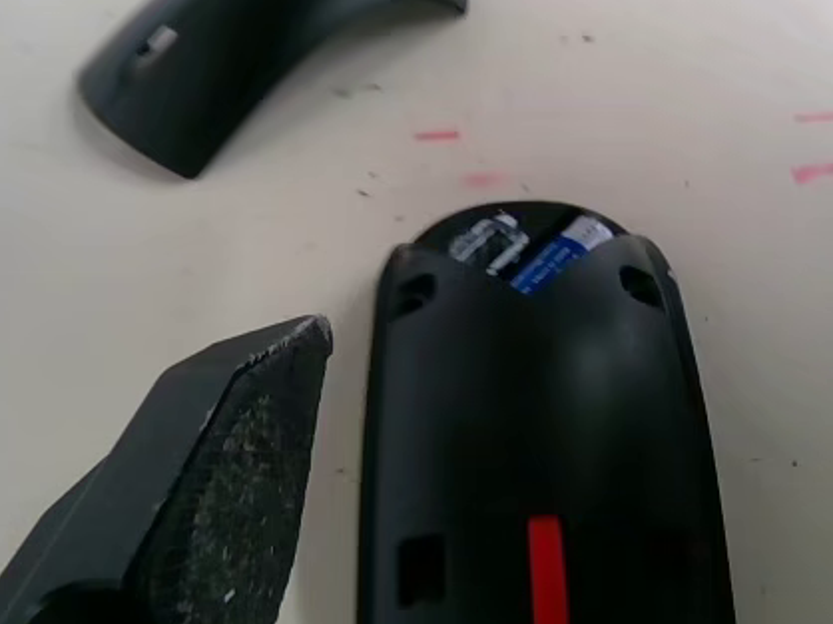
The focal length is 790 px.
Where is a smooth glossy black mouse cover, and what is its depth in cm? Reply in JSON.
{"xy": [547, 573], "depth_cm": 11.5}
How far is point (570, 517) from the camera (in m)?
0.120
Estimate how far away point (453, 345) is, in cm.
14.1
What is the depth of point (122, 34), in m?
0.206
